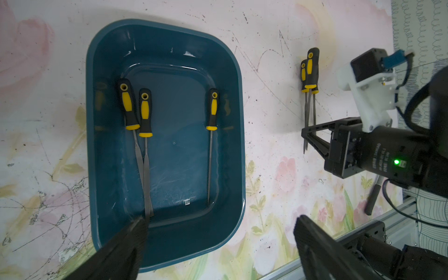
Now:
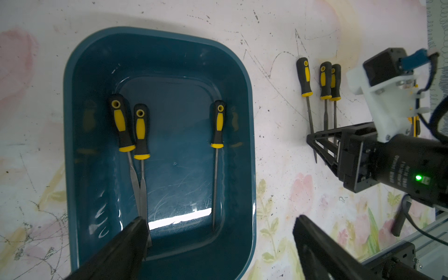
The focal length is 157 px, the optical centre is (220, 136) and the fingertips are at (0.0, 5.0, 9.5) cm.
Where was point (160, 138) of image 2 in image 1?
[161, 120]
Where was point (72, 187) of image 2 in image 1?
[92, 160]
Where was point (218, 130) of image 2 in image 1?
[212, 114]
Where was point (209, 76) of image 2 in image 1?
[205, 67]
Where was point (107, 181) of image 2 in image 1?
[115, 156]
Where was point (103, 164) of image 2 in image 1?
[111, 140]
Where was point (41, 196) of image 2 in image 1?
[54, 167]
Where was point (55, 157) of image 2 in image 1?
[68, 133]
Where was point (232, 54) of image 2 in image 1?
[225, 47]
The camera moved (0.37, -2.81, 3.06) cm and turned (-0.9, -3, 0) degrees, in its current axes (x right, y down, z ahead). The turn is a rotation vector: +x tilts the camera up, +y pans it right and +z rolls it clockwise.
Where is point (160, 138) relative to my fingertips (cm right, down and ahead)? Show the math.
Same point in image 1: (161, 120)
Lens distortion: small
With the camera's turn undone = (161, 120) rotated by (0.9, 3, 0) degrees = (170, 118)
Parallax in y = 118 - 138 = -20 px
Pixels from centre = 118 - 136 = -18 px
Depth = (focal length * move down - pixels from centre * move ahead) / parallax = (157 * (-2.81) - (-18) * 3.06) / (-20) = (-441.17 - (-55.08)) / (-20) = -386.09 / (-20) = 19.3 cm
Right of the camera = (x - centre x) * depth / focal length = (160 - 220) * 19.3 / 157 = -7.4 cm
Down from the camera = (y - centre y) * depth / focal length = (138 - 136) * 19.3 / 157 = 0.2 cm
From the fingertips = (right, down, depth) - fingertips = (-7.4, 0.2, 19.3) - (0.0, 5.0, 9.5) = (-7.4, -4.8, 9.8) cm
Between the fingers? no
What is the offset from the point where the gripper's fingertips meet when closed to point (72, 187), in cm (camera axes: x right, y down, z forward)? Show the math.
Same point in image 1: (92, 160)
Lens distortion: small
With the camera's turn undone = (92, 160) rotated by (0.9, 3, 0) degrees = (105, 157)
Parallax in x = 105 - 72 = 33 px
Pixels from centre = 105 - 220 = -115 px
Depth = (focal length * move right - pixels from centre * move ahead) / parallax = (157 * 0.37 - (-115) * 3.06) / 33 = (58.09 - (-351.9)) / 33 = 409.99 / 33 = 12.4 cm
Right of the camera ~ -11.7 cm
Down from the camera ~ 3.8 cm
From the fingertips = (right, down, depth) - fingertips = (-11.7, 3.8, 12.4) - (0.0, 5.0, 9.5) = (-11.7, -1.2, 2.9) cm
Between the fingers? no
